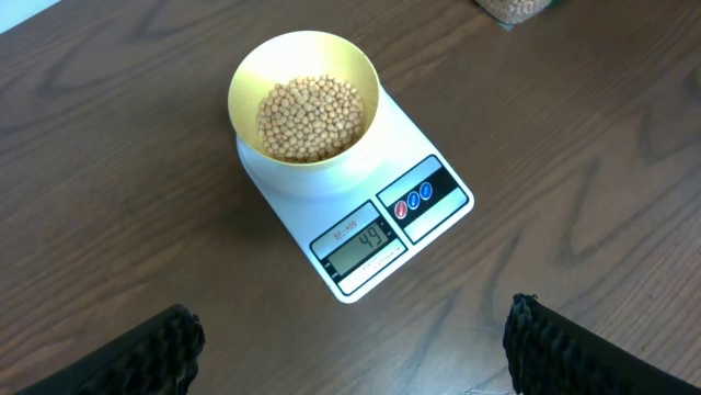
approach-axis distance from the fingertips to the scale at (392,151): 24.3 centimeters
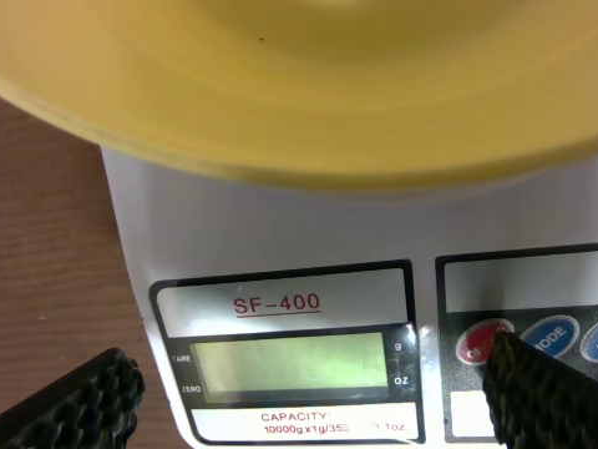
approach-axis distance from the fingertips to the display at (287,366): 1.1 centimeters
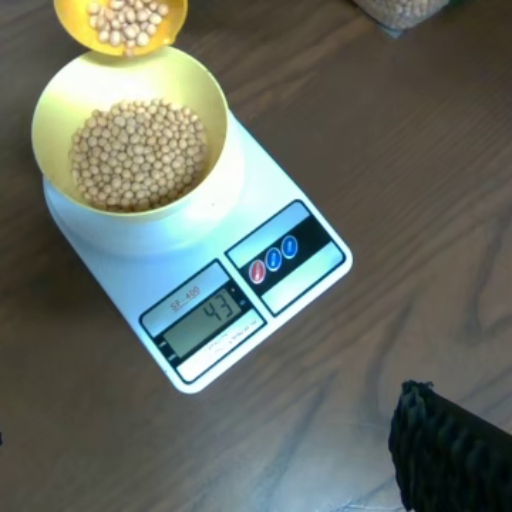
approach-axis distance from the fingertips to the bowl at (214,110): 23.2 centimeters
